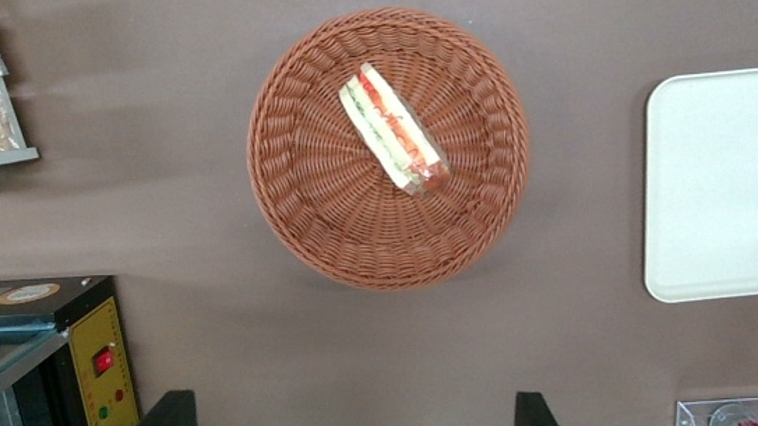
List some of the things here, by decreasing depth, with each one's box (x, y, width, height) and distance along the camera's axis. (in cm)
round brown wicker basket: [248, 8, 281, 283]; 61.8 cm
packaged bread: [339, 63, 110, 131]; 51.6 cm

